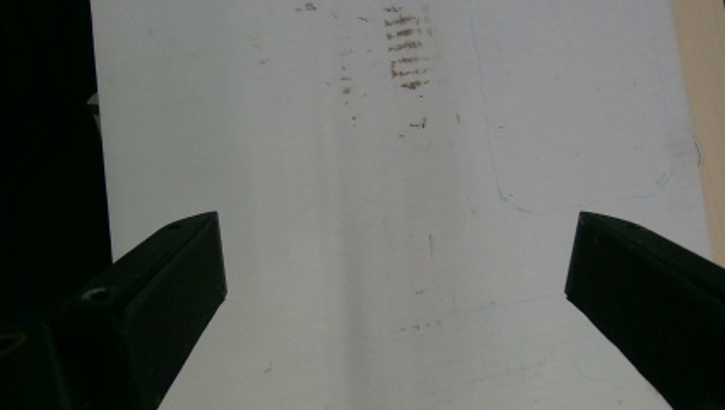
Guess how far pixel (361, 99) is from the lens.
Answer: 300 millimeters
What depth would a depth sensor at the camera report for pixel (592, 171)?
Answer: 325 millimeters
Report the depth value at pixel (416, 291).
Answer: 297 millimeters
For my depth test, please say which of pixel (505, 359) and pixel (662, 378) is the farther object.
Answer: Pixel (505, 359)
